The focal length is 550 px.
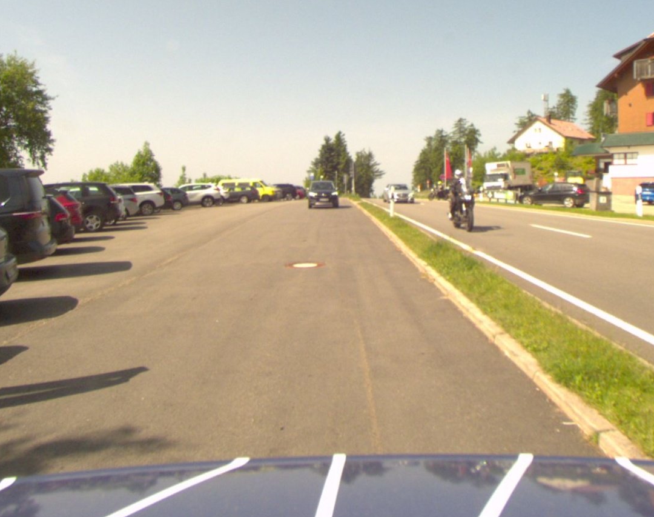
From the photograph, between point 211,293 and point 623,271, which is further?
point 623,271

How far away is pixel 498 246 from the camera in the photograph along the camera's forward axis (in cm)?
1256

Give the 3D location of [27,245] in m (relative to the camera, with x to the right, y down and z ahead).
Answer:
(-5.03, -0.27, 9.46)

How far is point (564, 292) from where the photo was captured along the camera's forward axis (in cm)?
772

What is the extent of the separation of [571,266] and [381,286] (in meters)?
3.71

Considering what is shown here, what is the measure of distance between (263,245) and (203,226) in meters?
6.94

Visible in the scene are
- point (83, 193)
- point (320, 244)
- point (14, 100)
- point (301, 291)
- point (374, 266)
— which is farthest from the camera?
point (14, 100)

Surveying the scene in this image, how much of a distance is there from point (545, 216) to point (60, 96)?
2394 centimetres

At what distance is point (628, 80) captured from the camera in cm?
5181

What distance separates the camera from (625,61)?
50212 millimetres

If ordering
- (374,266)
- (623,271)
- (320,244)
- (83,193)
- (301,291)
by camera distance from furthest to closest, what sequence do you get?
(83,193), (320,244), (374,266), (623,271), (301,291)

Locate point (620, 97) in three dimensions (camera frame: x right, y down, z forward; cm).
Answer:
(2936, -1598, 5254)

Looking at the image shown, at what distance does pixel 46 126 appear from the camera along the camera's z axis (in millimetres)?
26187

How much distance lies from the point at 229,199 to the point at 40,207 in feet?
99.8

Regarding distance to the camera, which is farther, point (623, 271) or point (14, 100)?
point (14, 100)

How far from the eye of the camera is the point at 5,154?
24.7 metres

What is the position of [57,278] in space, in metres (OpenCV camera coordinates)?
(-4.89, 0.31, 10.30)

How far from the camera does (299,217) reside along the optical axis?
24207 millimetres

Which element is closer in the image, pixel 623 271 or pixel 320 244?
pixel 623 271

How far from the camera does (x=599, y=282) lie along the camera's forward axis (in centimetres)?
825

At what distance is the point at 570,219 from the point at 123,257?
16.2 meters

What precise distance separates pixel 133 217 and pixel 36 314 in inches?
693

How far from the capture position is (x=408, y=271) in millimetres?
9984
